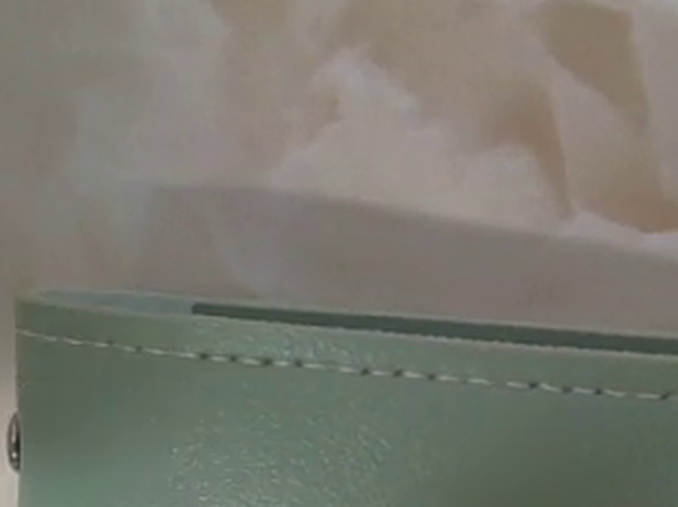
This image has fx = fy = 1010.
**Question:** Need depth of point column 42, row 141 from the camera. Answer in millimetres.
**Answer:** Around 120 mm.

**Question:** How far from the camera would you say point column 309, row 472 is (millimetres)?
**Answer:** 92 mm.

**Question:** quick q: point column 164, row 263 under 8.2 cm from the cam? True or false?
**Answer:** false

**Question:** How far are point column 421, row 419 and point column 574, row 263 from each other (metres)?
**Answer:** Approximately 0.026 m.

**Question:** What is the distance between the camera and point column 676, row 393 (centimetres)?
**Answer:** It's 8.7 cm away.

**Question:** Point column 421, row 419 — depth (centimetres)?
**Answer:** Looks like 9.0 cm.

